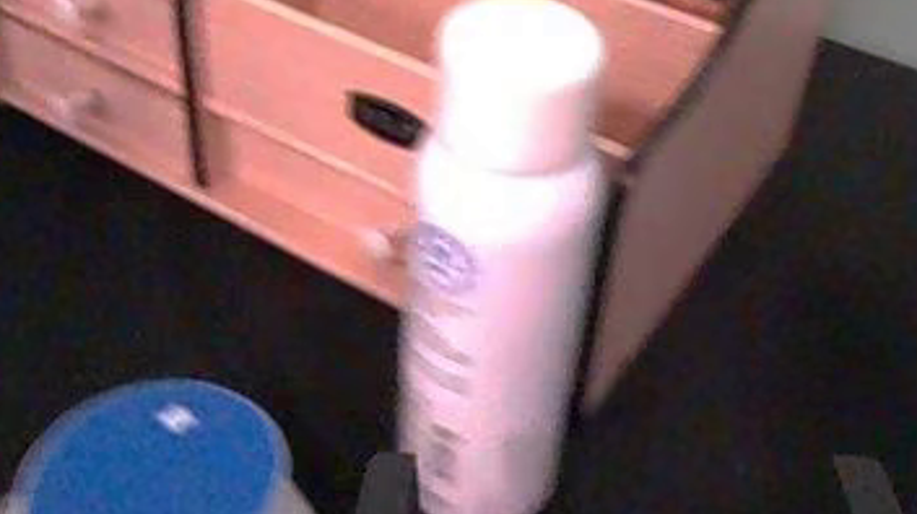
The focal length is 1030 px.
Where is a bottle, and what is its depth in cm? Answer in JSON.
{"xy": [494, 307], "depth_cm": 23.1}
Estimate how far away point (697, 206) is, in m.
0.342
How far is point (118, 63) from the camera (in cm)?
36.7
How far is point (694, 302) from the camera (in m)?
0.368
